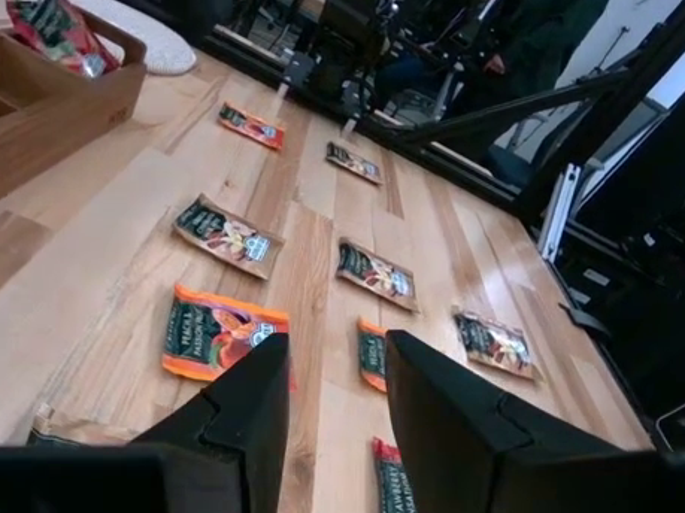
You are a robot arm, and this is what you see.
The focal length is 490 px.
What distance is the red tea sachet seen at 49,26 from the robot's fingertips?
A. 0.595 metres
B. 0.362 metres
B. 0.362 metres
